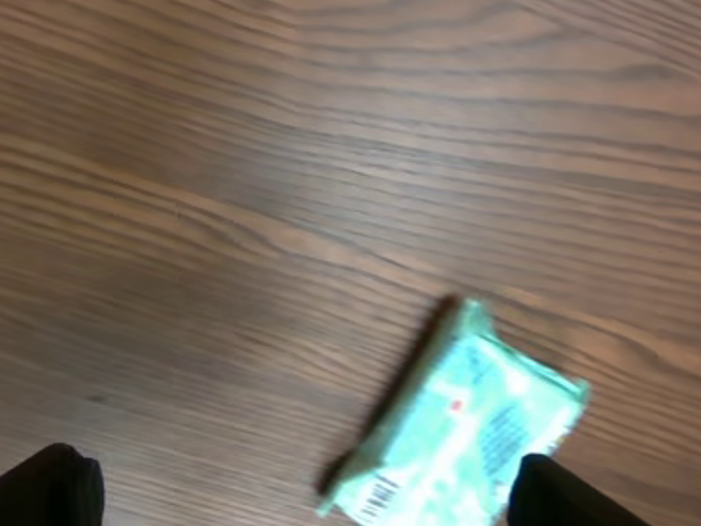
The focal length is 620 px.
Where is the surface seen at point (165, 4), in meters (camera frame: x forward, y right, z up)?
(0.253, -0.079, 0.109)

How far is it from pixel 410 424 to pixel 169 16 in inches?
8.10

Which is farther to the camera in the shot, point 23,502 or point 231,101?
point 231,101

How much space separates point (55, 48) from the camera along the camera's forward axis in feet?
0.814

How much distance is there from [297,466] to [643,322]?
18.4 centimetres

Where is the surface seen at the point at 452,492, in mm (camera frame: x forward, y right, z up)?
(286, 46, -106)

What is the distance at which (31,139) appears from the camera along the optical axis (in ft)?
0.827

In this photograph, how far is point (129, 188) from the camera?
262 millimetres

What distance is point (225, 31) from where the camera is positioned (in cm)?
25.9

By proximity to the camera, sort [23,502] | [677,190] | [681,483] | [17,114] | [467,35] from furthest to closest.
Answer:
1. [681,483]
2. [677,190]
3. [467,35]
4. [17,114]
5. [23,502]

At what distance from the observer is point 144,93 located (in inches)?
10.13

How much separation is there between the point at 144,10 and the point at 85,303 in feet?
0.426

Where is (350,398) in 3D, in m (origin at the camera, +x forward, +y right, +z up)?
(0.295, -0.001, -0.065)

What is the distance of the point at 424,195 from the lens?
0.935 feet

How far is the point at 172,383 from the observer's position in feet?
0.918

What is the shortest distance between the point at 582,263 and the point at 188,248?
0.612ft

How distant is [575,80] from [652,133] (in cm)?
4.6

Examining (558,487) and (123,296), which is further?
(123,296)

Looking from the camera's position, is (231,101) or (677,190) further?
(677,190)

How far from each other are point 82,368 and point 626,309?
0.857 feet

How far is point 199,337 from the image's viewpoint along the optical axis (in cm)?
27.8

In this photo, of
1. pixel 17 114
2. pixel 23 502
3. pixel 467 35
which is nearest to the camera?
pixel 23 502

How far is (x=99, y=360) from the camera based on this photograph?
27.2 cm
